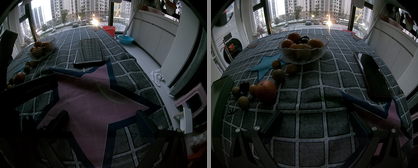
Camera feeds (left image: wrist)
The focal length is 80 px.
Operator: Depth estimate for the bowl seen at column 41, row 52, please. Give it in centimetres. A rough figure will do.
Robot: ~18 centimetres
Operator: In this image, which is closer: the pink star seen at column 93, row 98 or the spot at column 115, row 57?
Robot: The pink star seen at column 93, row 98
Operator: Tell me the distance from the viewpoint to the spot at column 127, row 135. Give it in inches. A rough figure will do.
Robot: ~4 inches
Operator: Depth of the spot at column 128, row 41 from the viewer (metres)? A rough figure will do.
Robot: ~1.40 metres
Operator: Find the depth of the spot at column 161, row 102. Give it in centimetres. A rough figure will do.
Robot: ~11 centimetres
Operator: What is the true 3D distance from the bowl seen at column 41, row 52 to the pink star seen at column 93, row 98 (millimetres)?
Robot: ~233 millimetres
